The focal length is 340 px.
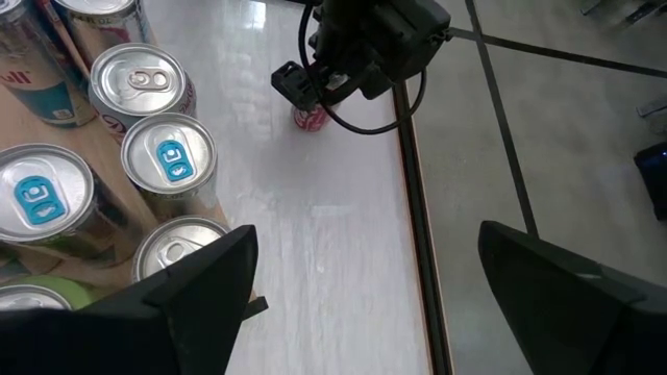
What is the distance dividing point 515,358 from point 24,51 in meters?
1.851

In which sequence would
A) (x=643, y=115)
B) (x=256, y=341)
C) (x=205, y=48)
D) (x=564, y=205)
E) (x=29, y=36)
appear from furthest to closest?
(x=643, y=115) → (x=564, y=205) → (x=205, y=48) → (x=256, y=341) → (x=29, y=36)

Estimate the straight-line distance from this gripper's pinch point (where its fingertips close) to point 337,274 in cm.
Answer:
39.9

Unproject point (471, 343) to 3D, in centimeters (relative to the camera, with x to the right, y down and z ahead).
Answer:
(60.3, 68.4, 145.6)

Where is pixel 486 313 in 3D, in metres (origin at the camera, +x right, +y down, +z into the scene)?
(0.698, 0.579, 1.527)

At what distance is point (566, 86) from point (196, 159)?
108.68 inches

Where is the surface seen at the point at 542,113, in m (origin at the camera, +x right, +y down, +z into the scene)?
(1.327, -0.461, 2.118)

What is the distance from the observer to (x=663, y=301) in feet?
0.208

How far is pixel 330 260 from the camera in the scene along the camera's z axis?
0.496m

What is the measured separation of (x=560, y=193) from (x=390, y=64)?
6.727ft

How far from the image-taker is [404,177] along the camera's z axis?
1.915 feet

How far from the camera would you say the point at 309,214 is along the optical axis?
50.8cm

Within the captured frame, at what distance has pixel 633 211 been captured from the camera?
6.812ft

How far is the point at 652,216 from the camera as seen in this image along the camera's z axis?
2125 mm

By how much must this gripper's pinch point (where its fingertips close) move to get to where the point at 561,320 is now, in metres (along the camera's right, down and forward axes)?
(0.040, 0.011, -0.036)

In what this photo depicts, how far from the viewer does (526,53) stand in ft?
7.454

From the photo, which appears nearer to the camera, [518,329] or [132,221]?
[518,329]

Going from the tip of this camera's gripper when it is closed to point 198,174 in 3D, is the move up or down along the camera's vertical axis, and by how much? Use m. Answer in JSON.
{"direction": "up", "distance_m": 0.025}

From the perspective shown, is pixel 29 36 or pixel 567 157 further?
pixel 567 157

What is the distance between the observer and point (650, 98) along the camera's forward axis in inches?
101.32

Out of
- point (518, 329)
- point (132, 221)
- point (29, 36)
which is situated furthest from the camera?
point (132, 221)

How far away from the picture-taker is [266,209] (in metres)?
0.489

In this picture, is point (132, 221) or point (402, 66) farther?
point (402, 66)

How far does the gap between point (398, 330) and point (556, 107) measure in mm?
2276

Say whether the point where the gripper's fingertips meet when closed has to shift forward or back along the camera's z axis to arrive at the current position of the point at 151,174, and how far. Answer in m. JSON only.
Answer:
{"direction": "forward", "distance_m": 0.081}

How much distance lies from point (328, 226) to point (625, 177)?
2.527 meters

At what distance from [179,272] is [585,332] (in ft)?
0.275
